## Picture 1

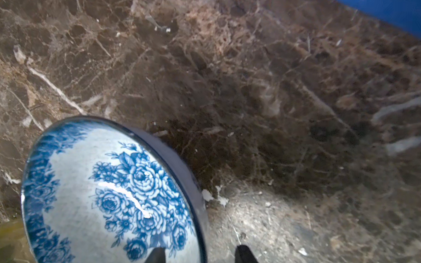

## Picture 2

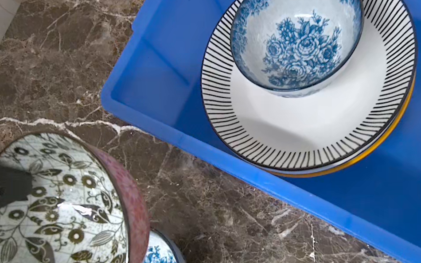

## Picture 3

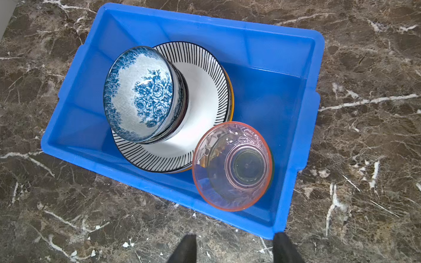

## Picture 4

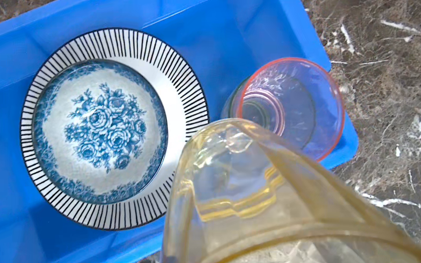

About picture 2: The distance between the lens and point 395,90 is two hundred thirty-two millimetres.
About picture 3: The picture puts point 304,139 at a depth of two hundred seventeen millimetres.
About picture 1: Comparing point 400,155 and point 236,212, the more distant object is point 236,212.
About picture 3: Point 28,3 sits five hundred eighty-five millimetres from the camera.
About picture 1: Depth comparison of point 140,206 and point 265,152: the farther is point 140,206.
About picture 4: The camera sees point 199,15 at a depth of three hundred fifty-six millimetres.
